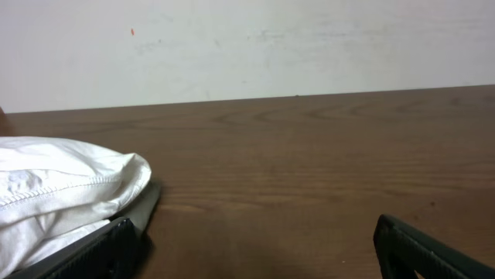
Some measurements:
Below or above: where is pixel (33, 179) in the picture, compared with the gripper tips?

In the picture, pixel (33, 179) is above the gripper tips.

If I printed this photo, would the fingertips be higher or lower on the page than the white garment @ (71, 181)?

In the photo, the fingertips appear lower than the white garment @ (71, 181).

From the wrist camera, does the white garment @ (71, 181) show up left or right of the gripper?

Left, judging by the image.

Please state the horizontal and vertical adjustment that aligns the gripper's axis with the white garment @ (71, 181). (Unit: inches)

The gripper should go 5.9 in to the left and 2.0 in down.

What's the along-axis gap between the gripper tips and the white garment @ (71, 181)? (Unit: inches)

Looks like 4.0 in.

